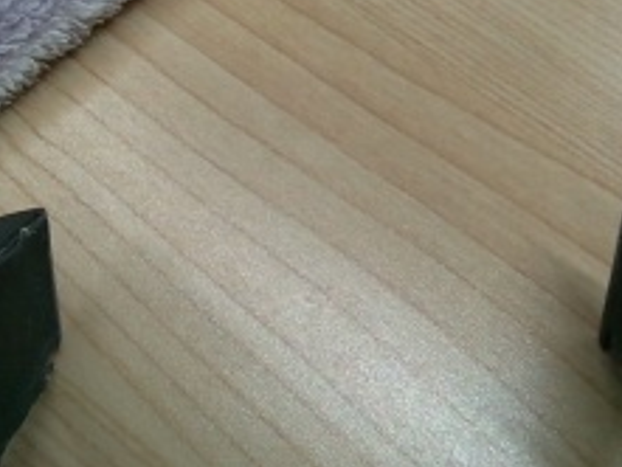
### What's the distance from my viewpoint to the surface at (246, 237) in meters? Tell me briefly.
0.108 m from the camera.

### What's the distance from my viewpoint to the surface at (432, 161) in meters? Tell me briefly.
0.116 m from the camera.

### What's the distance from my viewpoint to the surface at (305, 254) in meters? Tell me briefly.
0.107 m from the camera.

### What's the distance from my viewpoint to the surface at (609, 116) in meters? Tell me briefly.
0.122 m from the camera.

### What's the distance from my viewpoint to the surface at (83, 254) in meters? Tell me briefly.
0.105 m from the camera.

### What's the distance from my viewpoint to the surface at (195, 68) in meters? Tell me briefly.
0.123 m from the camera.

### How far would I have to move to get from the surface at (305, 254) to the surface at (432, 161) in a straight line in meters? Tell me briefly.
Estimated: 0.031 m.

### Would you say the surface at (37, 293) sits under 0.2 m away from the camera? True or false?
true

